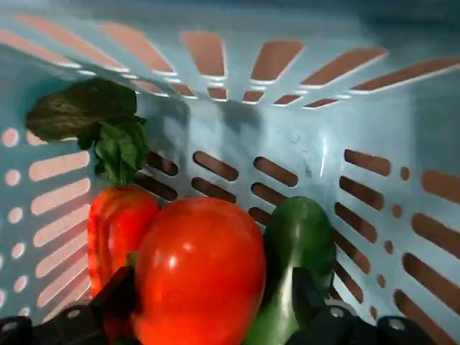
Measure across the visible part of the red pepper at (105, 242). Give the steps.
Real size: about 6.0 cm
Edge pixels: (89, 273), (136, 186)
Size in pixels = sqrt((136 - 89)^2 + (273 - 186)^2) = 99 px
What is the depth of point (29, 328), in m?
0.095
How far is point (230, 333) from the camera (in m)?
0.132
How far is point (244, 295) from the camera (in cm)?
13.4
